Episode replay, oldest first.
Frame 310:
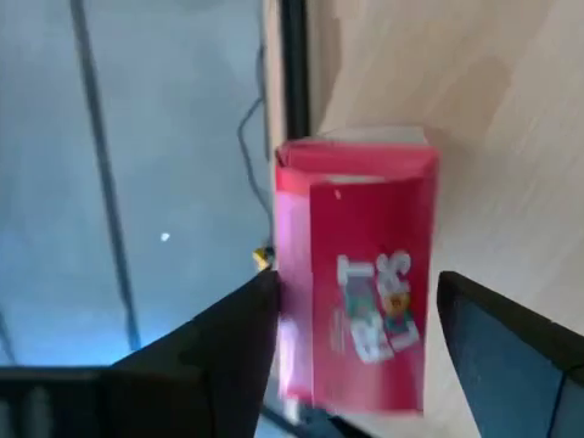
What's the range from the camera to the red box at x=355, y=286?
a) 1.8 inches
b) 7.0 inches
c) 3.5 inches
c) 3.5 inches

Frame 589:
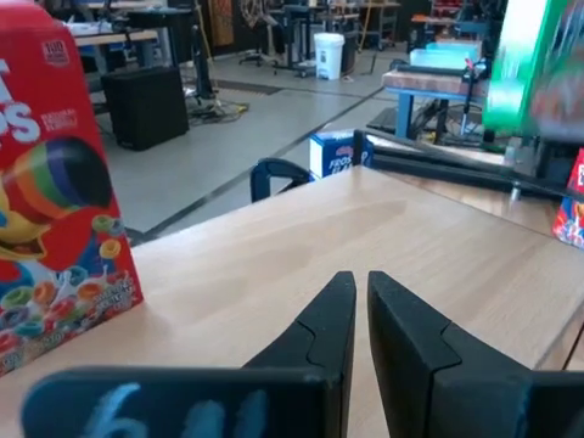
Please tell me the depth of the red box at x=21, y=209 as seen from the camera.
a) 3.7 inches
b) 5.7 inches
b) 5.7 inches

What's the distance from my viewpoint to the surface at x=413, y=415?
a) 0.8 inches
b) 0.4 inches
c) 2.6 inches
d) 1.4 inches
c) 2.6 inches

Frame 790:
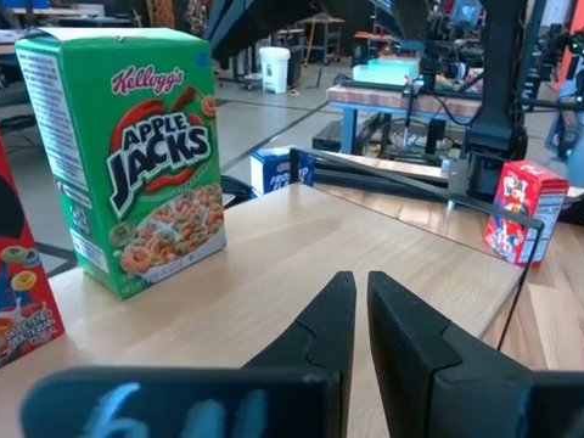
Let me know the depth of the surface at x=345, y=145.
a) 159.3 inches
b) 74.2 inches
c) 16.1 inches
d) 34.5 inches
b) 74.2 inches

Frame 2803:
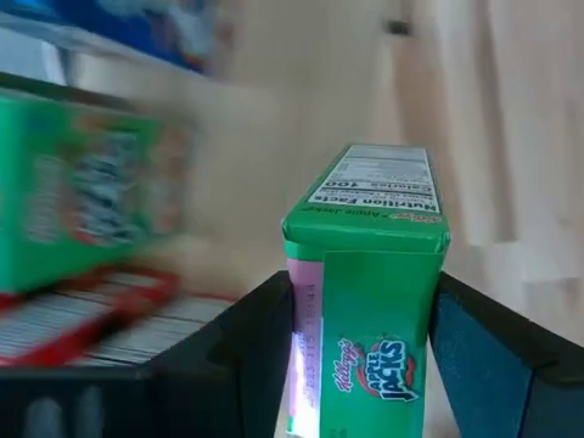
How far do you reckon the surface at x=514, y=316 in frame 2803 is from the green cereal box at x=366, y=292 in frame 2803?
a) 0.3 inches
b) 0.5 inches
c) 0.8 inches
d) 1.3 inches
d) 1.3 inches

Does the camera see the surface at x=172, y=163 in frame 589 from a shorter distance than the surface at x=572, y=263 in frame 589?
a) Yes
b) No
b) No

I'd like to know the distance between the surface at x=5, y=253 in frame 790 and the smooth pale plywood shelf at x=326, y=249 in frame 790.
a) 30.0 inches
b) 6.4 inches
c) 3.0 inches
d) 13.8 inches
b) 6.4 inches

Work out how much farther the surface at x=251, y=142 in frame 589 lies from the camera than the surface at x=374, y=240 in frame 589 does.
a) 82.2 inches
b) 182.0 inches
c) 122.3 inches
c) 122.3 inches

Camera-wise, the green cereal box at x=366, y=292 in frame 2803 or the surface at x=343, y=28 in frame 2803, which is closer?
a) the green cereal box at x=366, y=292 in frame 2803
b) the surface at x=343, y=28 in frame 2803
a) the green cereal box at x=366, y=292 in frame 2803

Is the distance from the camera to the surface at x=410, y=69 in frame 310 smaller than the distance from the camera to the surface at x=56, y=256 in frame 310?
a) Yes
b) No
a) Yes

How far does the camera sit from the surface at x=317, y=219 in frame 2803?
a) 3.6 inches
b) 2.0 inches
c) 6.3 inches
a) 3.6 inches

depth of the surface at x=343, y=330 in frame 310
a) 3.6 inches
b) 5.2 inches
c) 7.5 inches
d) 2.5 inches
a) 3.6 inches

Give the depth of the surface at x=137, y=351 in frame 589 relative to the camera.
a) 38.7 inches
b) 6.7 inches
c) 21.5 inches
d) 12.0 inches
b) 6.7 inches

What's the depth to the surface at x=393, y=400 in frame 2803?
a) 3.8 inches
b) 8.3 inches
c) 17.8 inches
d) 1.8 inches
a) 3.8 inches

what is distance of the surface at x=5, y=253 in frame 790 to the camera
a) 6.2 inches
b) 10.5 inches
a) 6.2 inches

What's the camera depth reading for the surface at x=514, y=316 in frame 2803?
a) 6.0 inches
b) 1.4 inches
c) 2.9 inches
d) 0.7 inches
c) 2.9 inches

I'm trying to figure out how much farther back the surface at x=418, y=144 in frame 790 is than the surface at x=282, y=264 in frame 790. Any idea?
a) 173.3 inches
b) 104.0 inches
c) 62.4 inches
b) 104.0 inches

